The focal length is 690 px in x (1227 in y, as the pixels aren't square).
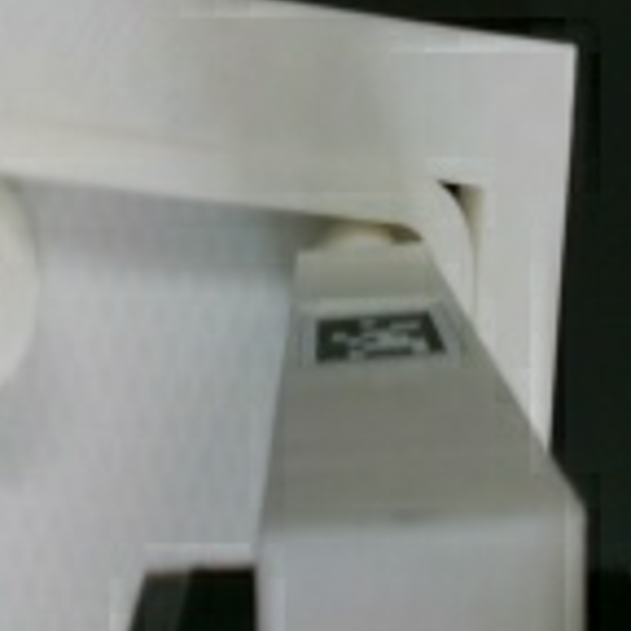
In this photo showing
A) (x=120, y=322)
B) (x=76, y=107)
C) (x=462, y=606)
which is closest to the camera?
(x=462, y=606)

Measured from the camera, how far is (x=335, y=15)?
0.513ft

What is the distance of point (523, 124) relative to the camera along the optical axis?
159mm

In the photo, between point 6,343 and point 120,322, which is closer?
point 6,343

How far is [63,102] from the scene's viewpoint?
0.160 meters

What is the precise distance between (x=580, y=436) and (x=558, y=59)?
6.9cm

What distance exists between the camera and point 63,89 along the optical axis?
0.160 meters

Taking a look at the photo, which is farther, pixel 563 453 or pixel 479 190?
pixel 563 453

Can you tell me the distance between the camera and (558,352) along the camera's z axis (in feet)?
0.636

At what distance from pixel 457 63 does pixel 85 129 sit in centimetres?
8.6

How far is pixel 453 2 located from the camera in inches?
7.17

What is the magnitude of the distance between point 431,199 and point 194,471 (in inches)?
3.18

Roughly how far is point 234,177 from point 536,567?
10.7 centimetres

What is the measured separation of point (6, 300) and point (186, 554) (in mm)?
62

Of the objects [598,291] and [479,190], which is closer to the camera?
[479,190]

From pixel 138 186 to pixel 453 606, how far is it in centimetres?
11.3

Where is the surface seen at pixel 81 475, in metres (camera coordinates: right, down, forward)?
(-0.064, 0.024, 0.197)

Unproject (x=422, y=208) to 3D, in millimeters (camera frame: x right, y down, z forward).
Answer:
(25, -14, 161)

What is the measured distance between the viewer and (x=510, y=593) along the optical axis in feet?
0.222

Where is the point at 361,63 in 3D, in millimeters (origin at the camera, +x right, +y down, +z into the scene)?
(11, -33, 158)

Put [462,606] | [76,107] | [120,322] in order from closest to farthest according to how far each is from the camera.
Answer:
1. [462,606]
2. [76,107]
3. [120,322]

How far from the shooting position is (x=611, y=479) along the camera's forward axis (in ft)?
0.651

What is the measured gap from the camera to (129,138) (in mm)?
160
